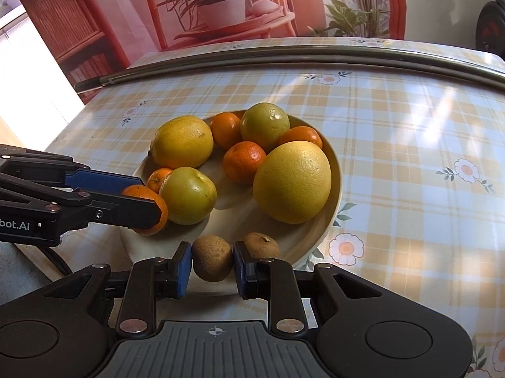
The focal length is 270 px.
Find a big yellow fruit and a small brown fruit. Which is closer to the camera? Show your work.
Big yellow fruit: at (292, 183), depth ≈ 17.1 cm
Small brown fruit: at (212, 257), depth ≈ 12.5 cm
Depths: 12.5 < 17.1
Closer: small brown fruit
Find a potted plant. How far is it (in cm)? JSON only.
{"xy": [221, 5], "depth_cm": 62.1}
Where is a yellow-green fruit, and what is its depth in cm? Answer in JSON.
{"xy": [189, 195], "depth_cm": 20.0}
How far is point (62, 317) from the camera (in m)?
0.054
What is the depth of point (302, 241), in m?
0.181
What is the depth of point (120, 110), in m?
0.448
